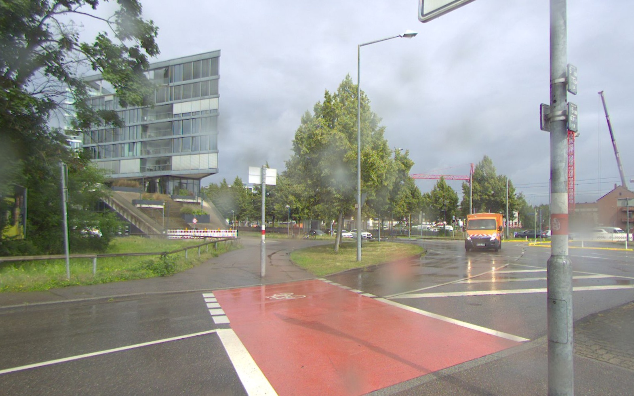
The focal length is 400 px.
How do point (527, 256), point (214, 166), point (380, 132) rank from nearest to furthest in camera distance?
1. point (527, 256)
2. point (380, 132)
3. point (214, 166)

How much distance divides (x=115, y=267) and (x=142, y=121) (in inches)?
2581

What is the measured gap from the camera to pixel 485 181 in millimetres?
74965

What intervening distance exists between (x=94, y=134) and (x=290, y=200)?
50.8 m

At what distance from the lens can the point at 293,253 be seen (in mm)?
21282

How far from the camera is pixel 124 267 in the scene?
11920mm

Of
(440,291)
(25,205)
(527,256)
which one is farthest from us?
(25,205)

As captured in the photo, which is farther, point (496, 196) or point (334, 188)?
point (496, 196)

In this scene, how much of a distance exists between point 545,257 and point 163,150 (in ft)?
252

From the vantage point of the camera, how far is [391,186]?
108ft

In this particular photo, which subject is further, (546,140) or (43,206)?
(43,206)

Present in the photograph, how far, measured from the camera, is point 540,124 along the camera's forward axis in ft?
10.3

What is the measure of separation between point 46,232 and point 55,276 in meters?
13.4

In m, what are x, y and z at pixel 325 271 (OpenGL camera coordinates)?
(0.26, -2.44, -13.59)

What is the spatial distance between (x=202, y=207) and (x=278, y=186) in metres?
15.7

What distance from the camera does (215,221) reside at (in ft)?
163

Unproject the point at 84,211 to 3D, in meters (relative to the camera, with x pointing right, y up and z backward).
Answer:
(-13.52, -0.78, -22.54)

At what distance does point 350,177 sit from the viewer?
2268 cm

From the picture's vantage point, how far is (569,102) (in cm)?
299

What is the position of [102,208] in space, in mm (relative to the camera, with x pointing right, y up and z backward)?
(-13654, -639, -24720)

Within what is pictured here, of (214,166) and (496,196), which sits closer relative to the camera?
(214,166)

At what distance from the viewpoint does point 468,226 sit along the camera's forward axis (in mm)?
27306

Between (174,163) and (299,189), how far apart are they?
159ft
